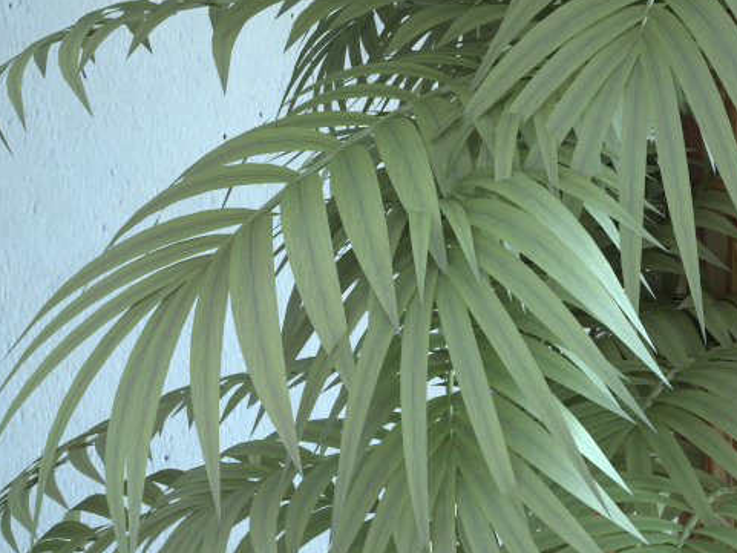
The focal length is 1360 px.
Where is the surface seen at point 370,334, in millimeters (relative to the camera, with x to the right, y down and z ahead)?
(0, 21, 502)

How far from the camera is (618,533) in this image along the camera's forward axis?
1.95 feet

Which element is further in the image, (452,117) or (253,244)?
(452,117)

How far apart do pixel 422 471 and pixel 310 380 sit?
0.18ft

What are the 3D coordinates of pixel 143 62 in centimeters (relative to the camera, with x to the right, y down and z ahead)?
(-30, -28, 176)

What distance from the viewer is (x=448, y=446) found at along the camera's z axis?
519mm

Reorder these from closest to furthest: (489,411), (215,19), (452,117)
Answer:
(489,411)
(452,117)
(215,19)

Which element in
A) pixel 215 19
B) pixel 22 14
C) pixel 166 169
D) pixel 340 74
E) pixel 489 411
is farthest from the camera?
pixel 166 169

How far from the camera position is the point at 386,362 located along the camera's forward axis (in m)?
0.56

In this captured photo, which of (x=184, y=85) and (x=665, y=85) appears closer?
(x=665, y=85)

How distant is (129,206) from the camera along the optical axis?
176 cm

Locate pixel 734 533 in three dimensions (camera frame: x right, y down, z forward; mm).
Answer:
(150, 106, 585)

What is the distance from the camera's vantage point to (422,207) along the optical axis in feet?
1.75

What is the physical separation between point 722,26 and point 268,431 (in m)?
1.39

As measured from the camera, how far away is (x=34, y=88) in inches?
66.6

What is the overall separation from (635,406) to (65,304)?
134 centimetres

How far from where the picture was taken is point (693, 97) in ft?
1.80

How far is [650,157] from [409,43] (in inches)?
7.3

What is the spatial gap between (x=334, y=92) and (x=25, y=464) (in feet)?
3.97

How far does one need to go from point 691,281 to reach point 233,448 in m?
0.28

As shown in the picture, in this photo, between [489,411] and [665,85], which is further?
[665,85]

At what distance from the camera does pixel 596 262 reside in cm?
53

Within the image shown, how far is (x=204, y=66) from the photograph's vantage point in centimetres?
180
